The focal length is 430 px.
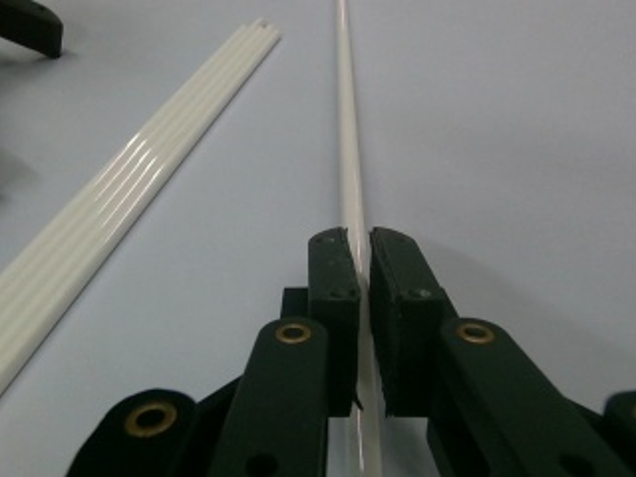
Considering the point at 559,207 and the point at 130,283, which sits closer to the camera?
the point at 559,207

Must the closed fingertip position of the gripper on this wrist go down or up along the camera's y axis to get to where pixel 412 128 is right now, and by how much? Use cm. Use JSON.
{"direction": "up", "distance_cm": 4.5}

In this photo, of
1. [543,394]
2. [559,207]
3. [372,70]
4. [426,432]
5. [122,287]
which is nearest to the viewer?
[543,394]

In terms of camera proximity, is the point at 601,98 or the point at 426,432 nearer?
the point at 426,432

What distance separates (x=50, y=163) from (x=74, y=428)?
0.11 m

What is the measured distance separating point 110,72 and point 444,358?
207 millimetres

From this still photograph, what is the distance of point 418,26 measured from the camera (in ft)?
0.56

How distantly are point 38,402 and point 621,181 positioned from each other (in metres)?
0.17

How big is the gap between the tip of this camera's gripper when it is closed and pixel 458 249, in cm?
2.9

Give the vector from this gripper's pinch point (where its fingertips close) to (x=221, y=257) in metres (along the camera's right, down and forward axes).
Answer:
(-0.040, -0.003, 0.023)

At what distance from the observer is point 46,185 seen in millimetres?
174

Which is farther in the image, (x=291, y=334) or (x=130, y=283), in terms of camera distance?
(x=130, y=283)

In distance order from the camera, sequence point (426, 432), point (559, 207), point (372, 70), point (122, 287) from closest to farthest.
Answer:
point (426, 432)
point (559, 207)
point (122, 287)
point (372, 70)

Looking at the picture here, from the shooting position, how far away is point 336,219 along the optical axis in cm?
13.2

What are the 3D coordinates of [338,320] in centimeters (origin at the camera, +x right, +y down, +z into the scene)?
(0.4, 1.5, 7.8)

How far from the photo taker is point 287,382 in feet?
0.20

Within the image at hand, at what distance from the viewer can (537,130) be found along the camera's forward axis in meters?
0.13

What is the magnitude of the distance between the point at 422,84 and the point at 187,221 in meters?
0.10

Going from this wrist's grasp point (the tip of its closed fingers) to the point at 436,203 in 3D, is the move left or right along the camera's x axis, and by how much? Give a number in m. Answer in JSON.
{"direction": "right", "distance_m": 0.025}

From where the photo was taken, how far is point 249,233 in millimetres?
137

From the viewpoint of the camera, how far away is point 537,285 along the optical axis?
0.352 ft

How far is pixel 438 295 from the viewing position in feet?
0.24

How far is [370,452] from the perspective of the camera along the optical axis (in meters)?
0.08

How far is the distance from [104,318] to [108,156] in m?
0.07

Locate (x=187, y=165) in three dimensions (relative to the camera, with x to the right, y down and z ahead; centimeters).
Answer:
(-4.8, -2.7, 16.0)

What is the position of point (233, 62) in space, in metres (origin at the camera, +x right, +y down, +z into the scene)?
(-0.035, -0.074, 0.181)
